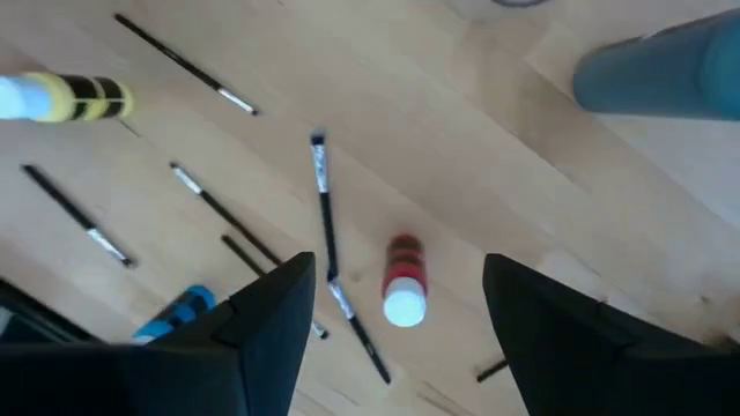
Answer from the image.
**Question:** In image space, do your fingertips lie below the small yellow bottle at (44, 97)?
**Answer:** yes

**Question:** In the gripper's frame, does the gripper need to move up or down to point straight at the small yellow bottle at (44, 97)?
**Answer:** up

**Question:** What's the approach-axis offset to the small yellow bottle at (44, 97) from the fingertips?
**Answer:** roughly 16 cm

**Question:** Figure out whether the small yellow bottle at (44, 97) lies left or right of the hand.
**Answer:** left

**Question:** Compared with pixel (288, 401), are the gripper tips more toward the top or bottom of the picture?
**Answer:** top

